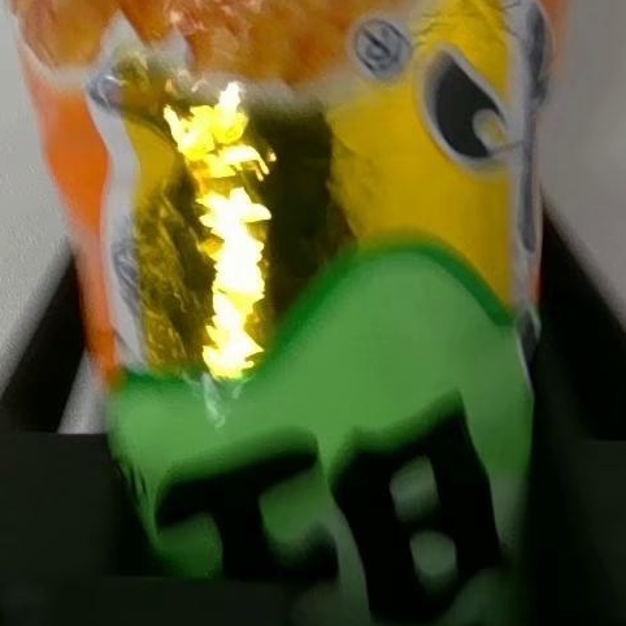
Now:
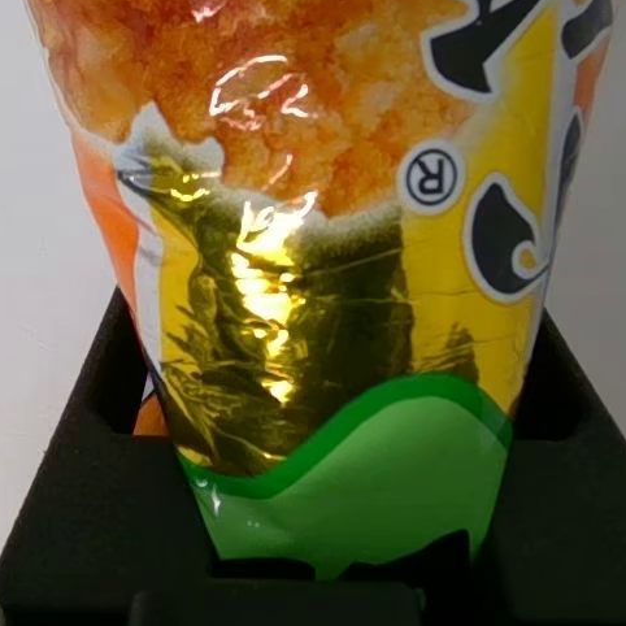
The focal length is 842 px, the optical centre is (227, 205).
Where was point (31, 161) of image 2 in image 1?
out of view
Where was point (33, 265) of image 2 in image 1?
out of view
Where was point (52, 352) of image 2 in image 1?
out of view
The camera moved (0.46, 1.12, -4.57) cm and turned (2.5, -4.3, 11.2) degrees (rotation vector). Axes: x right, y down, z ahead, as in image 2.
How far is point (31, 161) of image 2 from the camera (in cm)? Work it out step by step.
Match in image 1: out of view, so can't triangulate
Depth ~ 23.5 cm
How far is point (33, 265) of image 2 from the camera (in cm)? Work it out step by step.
Match in image 1: out of view, so can't triangulate
Depth ~ 23.1 cm
